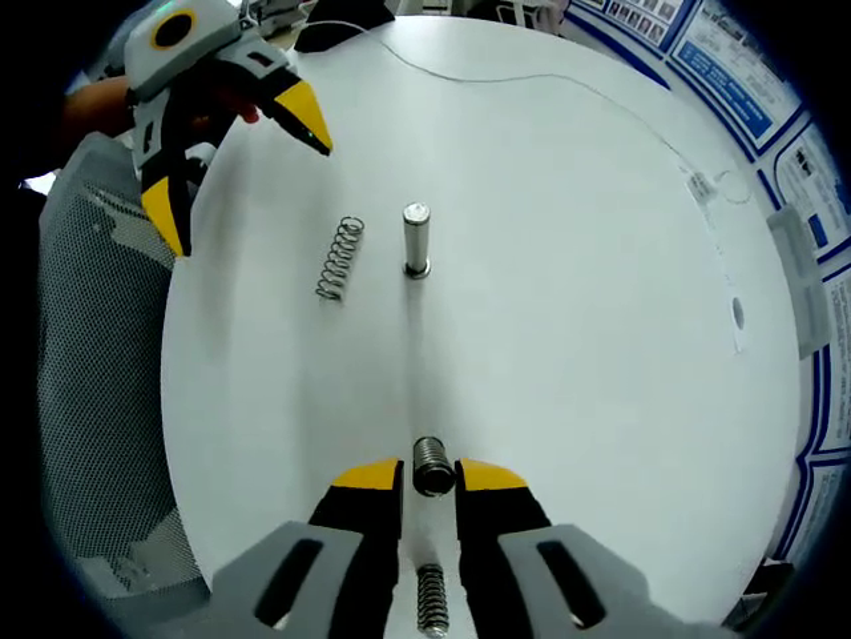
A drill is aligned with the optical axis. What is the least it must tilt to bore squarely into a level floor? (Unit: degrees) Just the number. 14
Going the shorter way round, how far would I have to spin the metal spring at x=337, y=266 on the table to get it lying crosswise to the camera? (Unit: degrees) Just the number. 78
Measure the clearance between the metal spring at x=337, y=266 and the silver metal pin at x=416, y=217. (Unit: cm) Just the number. 3.4
